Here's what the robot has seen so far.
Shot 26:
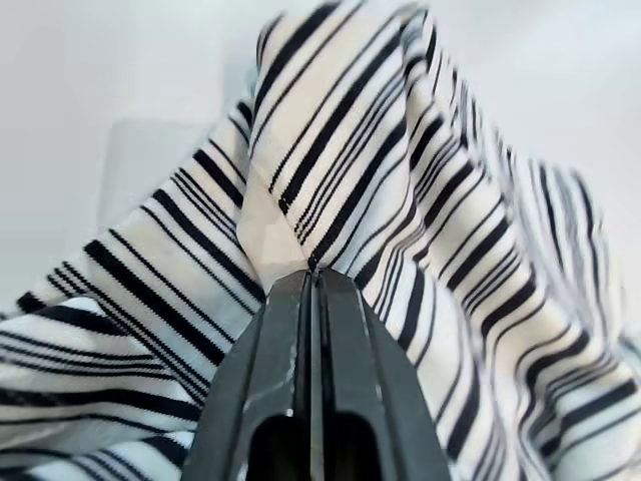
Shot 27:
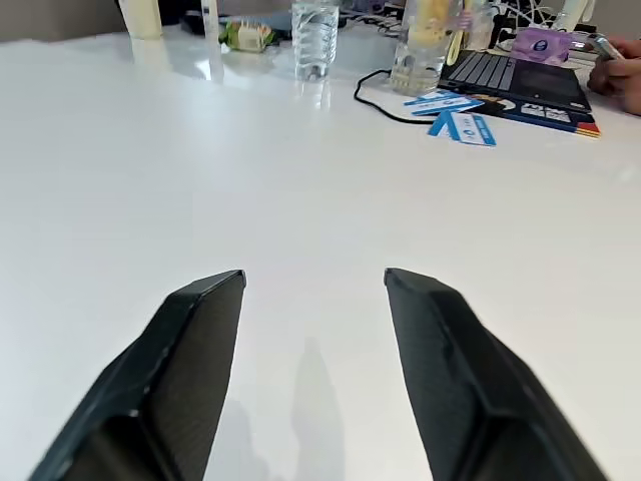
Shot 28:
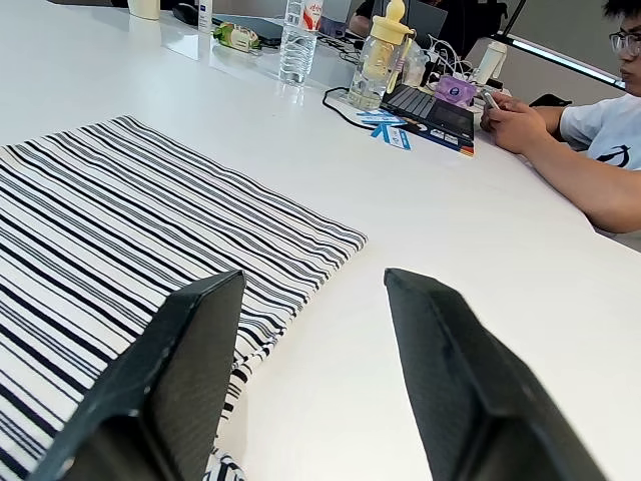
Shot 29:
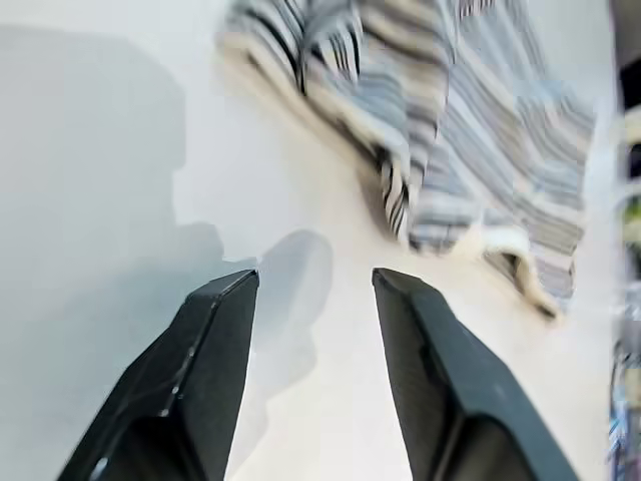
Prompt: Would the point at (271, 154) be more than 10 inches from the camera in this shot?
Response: No

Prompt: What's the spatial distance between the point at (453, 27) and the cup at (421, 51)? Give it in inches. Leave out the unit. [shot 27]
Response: 1.9

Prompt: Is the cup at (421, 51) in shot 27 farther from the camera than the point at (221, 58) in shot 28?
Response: No

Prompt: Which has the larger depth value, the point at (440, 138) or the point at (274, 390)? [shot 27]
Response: point at (440, 138)

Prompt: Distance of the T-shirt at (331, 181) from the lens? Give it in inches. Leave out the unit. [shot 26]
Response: 4.0

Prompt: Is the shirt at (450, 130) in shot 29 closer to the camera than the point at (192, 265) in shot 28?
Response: Yes

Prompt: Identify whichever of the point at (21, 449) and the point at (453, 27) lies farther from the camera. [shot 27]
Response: point at (453, 27)

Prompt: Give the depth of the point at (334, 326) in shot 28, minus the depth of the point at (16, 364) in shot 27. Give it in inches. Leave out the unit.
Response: 3.3

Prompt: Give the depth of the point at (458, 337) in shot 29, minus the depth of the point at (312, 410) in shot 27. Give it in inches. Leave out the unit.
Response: -3.2

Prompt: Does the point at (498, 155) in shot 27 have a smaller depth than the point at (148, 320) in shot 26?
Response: No

